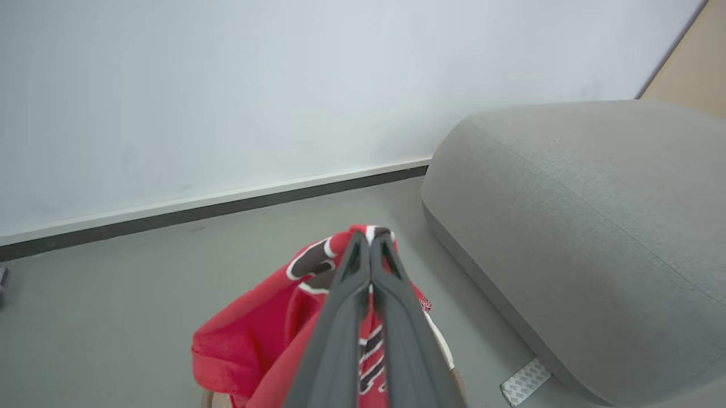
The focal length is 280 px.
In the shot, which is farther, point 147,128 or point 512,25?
point 512,25

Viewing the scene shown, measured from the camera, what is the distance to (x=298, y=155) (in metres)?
0.702

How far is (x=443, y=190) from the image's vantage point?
615 millimetres

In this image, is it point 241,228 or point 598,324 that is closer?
point 598,324

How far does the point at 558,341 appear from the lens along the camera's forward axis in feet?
1.448

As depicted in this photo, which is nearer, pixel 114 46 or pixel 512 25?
pixel 114 46

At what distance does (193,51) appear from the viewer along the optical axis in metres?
0.472

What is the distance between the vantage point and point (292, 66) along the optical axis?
0.559 metres

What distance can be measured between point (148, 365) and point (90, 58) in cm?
51.3

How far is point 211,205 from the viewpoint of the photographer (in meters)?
0.684

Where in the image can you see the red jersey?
(255, 328)

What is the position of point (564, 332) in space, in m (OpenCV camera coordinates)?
(0.319, 0.184, 0.429)

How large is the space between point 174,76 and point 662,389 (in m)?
0.896

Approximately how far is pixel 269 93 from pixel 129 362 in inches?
22.01

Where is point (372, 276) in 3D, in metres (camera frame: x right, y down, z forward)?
(0.003, 0.018, 0.083)

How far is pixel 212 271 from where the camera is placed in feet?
1.954

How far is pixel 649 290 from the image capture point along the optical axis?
33.6cm

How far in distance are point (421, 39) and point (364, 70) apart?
15.4 cm
